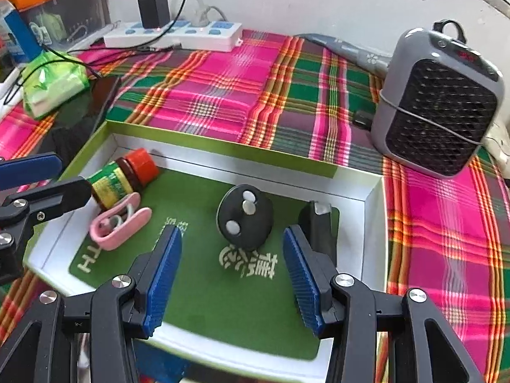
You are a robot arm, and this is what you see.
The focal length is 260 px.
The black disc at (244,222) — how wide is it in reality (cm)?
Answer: 4
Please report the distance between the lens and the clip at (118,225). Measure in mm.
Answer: 169
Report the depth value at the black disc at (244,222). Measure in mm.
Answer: 165
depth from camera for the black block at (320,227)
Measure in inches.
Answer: 6
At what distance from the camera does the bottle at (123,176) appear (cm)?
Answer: 18
